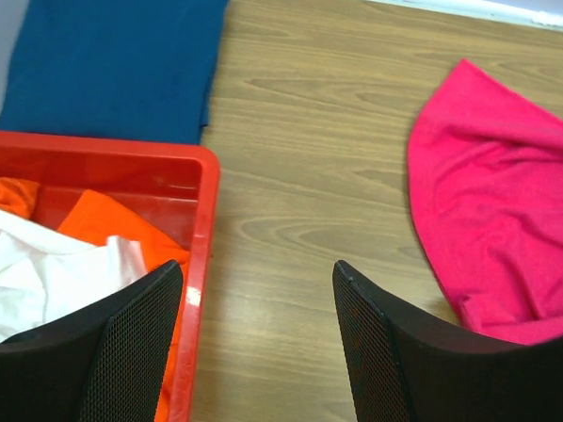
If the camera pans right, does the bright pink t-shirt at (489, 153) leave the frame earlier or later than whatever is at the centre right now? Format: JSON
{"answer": "later"}
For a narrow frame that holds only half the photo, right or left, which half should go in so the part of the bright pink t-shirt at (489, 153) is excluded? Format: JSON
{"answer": "left"}
